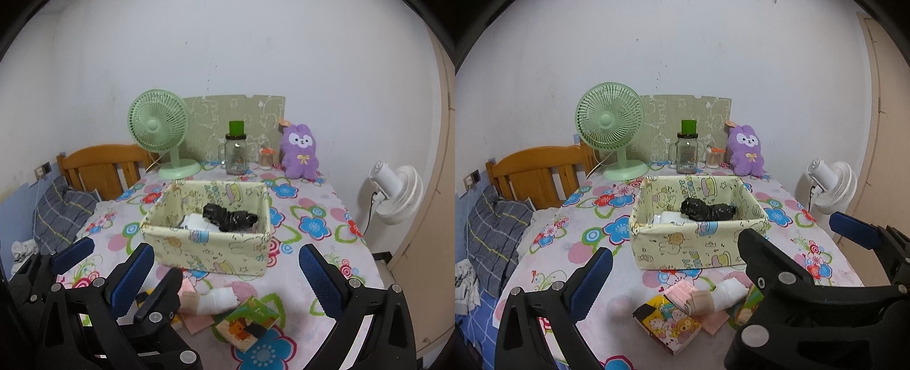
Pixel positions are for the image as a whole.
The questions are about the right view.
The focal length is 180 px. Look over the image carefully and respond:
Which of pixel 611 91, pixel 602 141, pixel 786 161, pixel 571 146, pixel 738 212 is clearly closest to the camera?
pixel 738 212

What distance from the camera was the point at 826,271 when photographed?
234 mm

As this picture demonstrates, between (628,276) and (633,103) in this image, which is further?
(633,103)

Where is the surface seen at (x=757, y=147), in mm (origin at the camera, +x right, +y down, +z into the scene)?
(280, -194, 610)

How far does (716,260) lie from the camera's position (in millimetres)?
256

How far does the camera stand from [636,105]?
1.421 ft

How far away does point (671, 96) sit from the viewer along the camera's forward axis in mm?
602

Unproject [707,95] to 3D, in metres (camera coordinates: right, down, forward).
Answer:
(0.092, -0.412, 0.603)

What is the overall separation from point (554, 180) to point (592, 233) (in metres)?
0.638

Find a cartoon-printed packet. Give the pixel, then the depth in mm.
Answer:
[667,322], 169 mm

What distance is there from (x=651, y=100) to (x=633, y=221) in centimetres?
57.3

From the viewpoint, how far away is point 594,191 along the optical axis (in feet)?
1.619

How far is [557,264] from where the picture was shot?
248 mm

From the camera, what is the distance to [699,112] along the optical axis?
640 millimetres

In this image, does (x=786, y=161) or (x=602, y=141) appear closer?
(x=602, y=141)

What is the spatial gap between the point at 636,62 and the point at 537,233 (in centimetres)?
71.0

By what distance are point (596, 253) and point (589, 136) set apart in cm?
47.5

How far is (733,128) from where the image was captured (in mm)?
644

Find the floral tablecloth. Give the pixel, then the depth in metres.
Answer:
(591, 228), 0.347 metres
